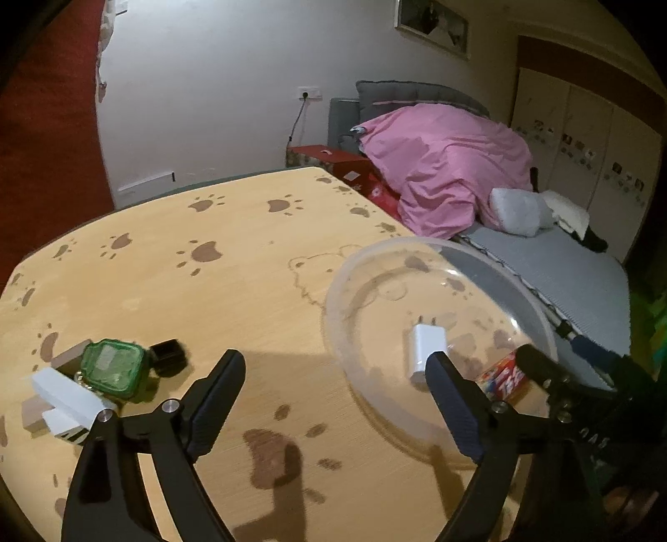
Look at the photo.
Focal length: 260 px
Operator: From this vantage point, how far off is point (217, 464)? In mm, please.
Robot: The depth of point (217, 464) is 126 mm.
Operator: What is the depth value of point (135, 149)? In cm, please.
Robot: Along the camera's viewing axis, point (135, 149) is 104.1 cm out.
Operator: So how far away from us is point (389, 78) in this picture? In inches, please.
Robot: The estimated depth of point (389, 78) from the camera is 60.3 in.
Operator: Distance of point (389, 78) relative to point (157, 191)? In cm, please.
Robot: Measured point to point, point (157, 191) and point (389, 78) are 189.7 cm apart.
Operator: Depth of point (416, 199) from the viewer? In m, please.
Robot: The depth of point (416, 199) is 1.182 m.
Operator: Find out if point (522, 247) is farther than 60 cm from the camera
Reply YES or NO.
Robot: YES.
